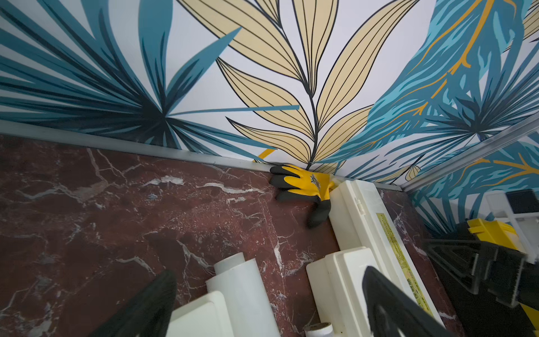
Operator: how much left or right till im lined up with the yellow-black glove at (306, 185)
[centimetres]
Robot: 8.5 right
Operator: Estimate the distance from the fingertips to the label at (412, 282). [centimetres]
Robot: 37.3
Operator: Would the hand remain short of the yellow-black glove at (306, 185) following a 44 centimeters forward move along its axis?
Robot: Nope.
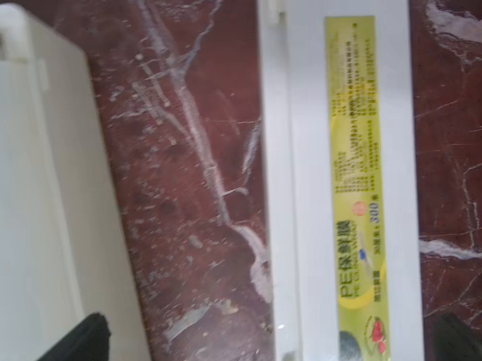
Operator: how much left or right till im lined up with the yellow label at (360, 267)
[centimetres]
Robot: 5.3 right
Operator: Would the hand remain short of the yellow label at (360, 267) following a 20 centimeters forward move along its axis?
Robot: Nope.
